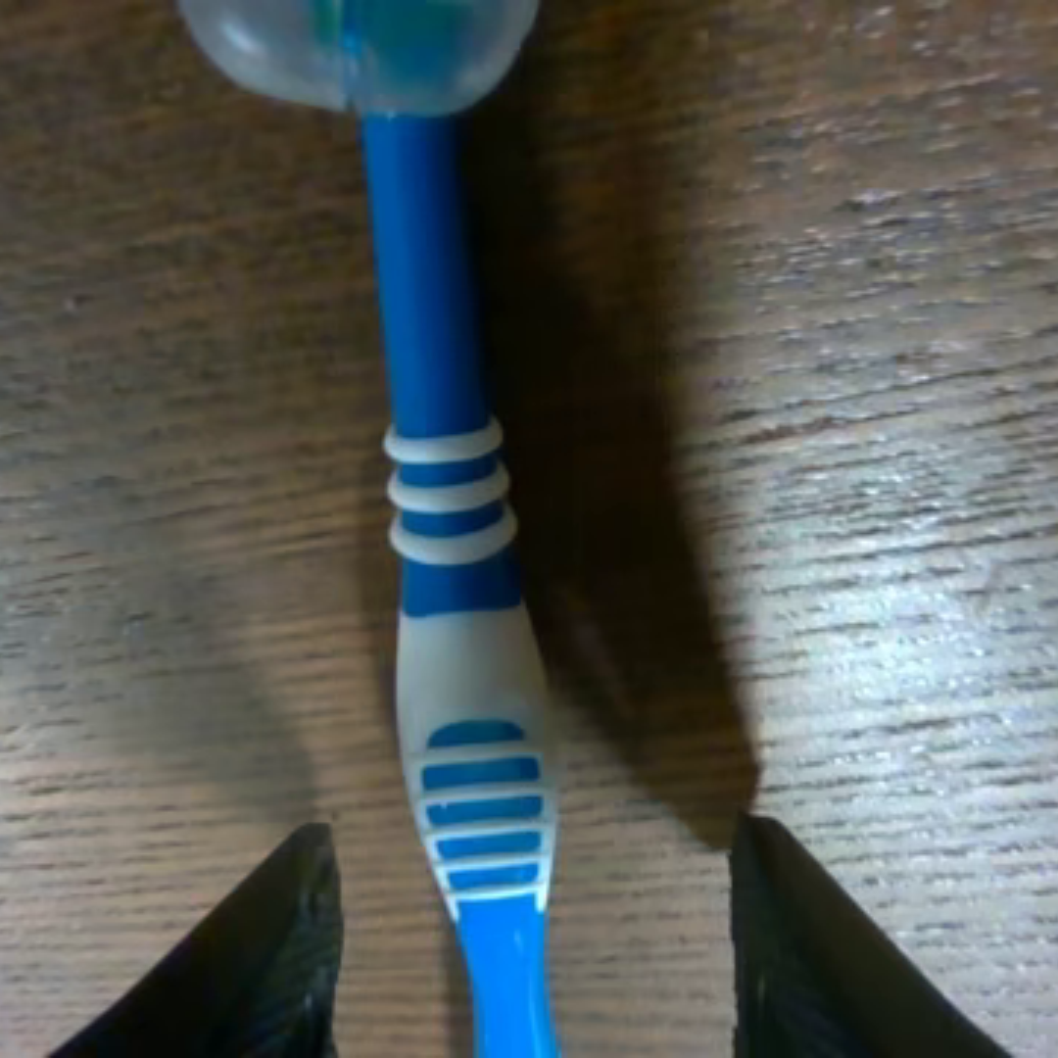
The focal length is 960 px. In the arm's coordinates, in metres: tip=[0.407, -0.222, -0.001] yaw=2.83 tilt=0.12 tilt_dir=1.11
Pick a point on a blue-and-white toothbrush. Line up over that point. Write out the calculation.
Blue-and-white toothbrush: pixel (433, 442)
Spot straight below the gripper: (509, 875)
Offset right in the image ≈ -0.006 m
Offset up in the image ≈ 0.048 m
Image right, in the arm's axes = (cos(yaw), sin(yaw)) = (cos(2.83), sin(2.83)) = (-0.952, 0.307)
Image up, in the arm's axes = (-sin(yaw), cos(yaw)) = (-0.307, -0.952)
Move = offset right × image right + offset up × image up = -0.006 × (-0.952, 0.307) + 0.048 × (-0.307, -0.952) = (-0.009, -0.048) m
Goal = tip + move = (0.407, -0.222) + (-0.009, -0.048) = (0.398, -0.270) m
Distance to move = √((-0.009)² + (-0.048)²) = 0.049 m
Already lined up (within 0.02 m)? 0.049 ≥ 0.02, so no
